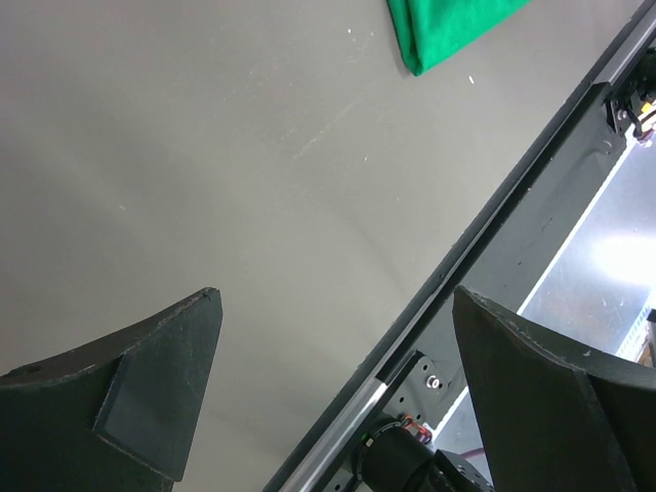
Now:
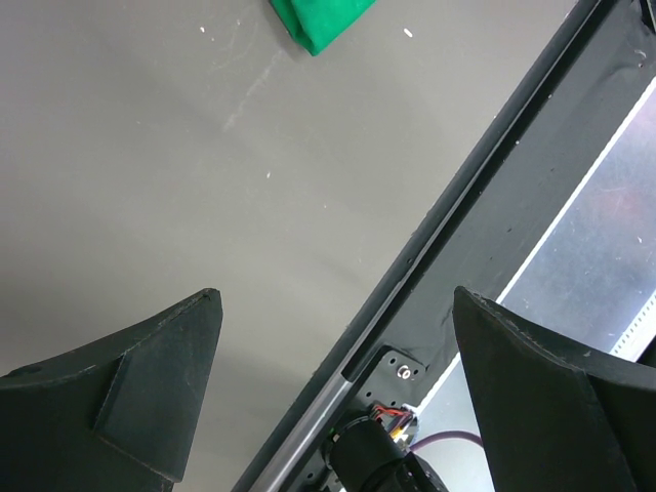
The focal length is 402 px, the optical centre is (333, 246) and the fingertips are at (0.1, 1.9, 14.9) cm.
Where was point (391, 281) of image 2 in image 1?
[424, 293]
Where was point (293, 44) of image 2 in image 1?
[401, 63]
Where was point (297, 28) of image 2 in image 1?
[411, 46]
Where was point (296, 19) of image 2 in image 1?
[413, 38]
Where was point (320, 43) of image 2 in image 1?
[426, 64]
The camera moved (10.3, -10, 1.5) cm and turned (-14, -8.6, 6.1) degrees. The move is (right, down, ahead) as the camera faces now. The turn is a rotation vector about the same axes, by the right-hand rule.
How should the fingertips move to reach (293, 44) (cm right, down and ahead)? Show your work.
Match in image 1: (401, 63)
Lens distortion: small
With the camera's turn undone = (401, 63) rotated by (14, 8.6, -6.1) degrees = (452, -96)
Parallax in x = 452 - 293 = 159 px
Pixels from centre = 452 - 333 = 119 px
Depth = (focal length * move right - pixels from centre * move ahead) / parallax = (402 * 10.3 - 119 * 1.5) / 159 = (4140.6 - 178.5) / 159 = 3962.1 / 159 = 24.9 cm
Right of the camera = (x - centre x) * depth / focal length = (293 - 333) * 24.9 / 402 = -2.5 cm
Down from the camera = (y - centre y) * depth / focal length = (44 - 246) * 24.9 / 402 = -12.5 cm
Offset = (right, down, depth) - fingertips = (-2.5, -12.5, 24.9) - (0.1, 1.9, 14.9) = (-2.6, -14.4, 10.0) cm
Between the fingers? no
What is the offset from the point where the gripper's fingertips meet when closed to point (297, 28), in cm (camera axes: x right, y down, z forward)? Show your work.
Match in image 1: (411, 46)
Lens distortion: small
With the camera's turn undone = (411, 46) rotated by (14, 8.6, -6.1) degrees = (464, -123)
Parallax in x = 464 - 297 = 167 px
Pixels from centre = 464 - 333 = 131 px
Depth = (focal length * move right - pixels from centre * move ahead) / parallax = (402 * 10.3 - 131 * 1.5) / 167 = (4140.6 - 196.5) / 167 = 3944.1 / 167 = 23.6 cm
Right of the camera ≈ -2.1 cm
Down from the camera ≈ -13.0 cm
Offset = (right, down, depth) - fingertips = (-2.1, -13.0, 23.6) - (0.1, 1.9, 14.9) = (-2.2, -14.9, 8.7) cm
Between the fingers? no
